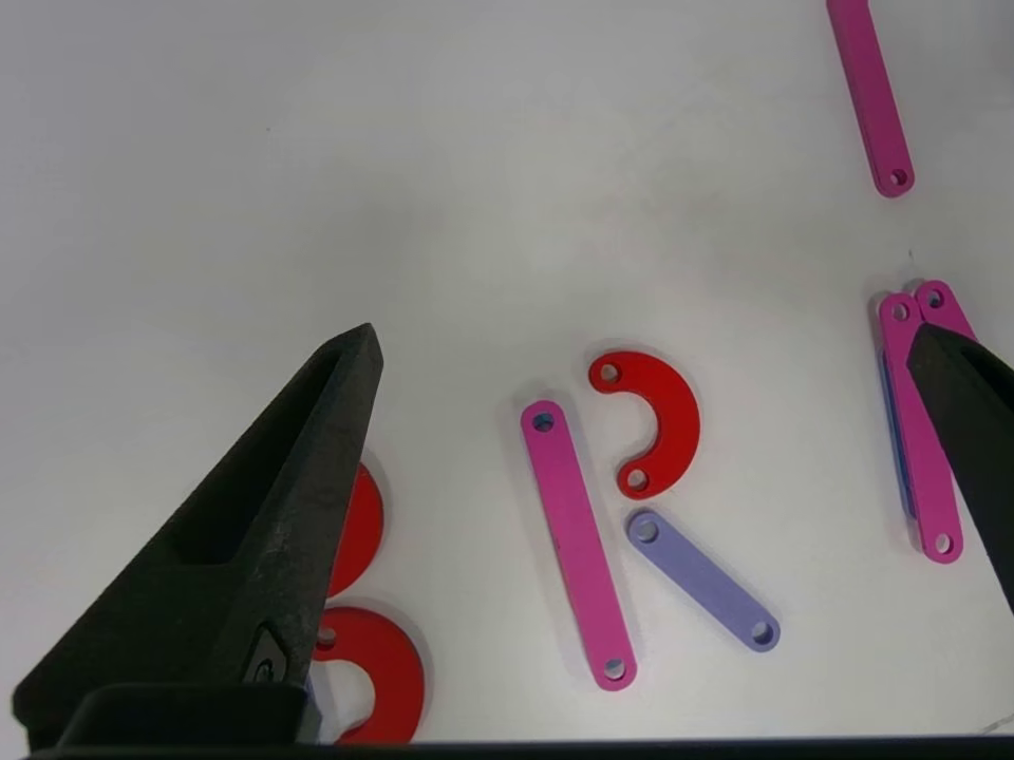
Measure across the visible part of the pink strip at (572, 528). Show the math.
Actual span ≈ 13.2 cm
Edge pixels: (536, 403), (619, 689)
Apparent span = √((619 − 536)² + (689 − 403)²) = 298 px
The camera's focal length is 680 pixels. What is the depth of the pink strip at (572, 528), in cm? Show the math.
Distance = focal length × actual span / apparent span = 680 × 13.2 / 298 = 30.1 cm
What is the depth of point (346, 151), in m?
0.317
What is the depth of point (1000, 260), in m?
0.350
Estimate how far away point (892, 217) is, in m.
0.345
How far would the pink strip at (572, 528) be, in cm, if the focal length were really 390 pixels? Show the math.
Distance = focal length × actual span / apparent span = 390 × 13.2 / 298 = 17.3 cm
